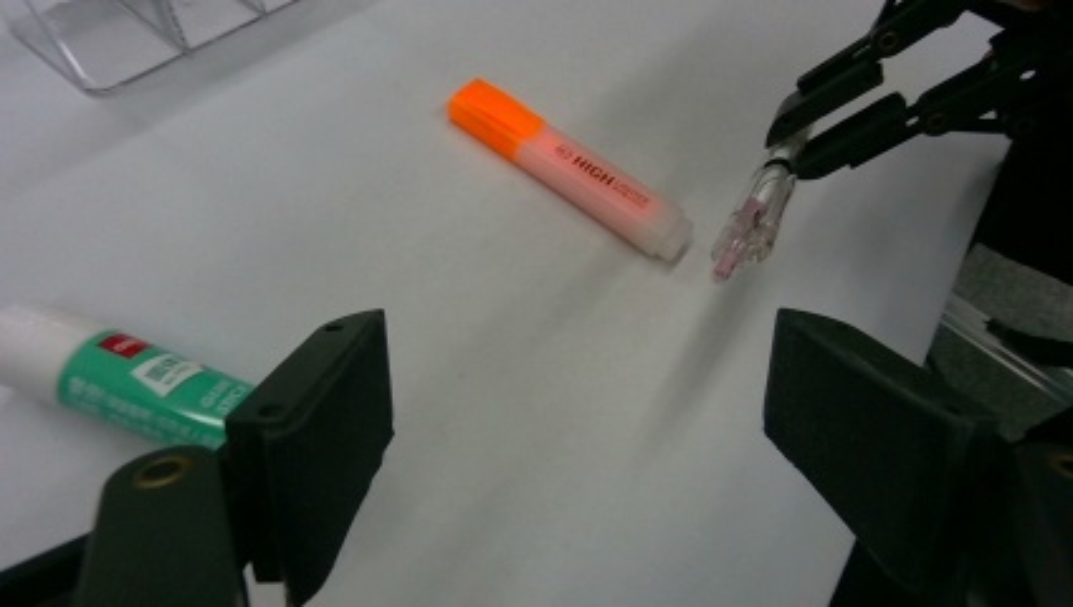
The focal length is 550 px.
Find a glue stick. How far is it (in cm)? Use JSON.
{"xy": [77, 362], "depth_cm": 15.2}
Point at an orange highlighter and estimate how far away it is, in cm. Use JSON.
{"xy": [606, 193], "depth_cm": 23.2}
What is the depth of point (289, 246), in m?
0.21
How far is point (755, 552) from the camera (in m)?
0.18
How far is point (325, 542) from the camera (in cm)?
7.3
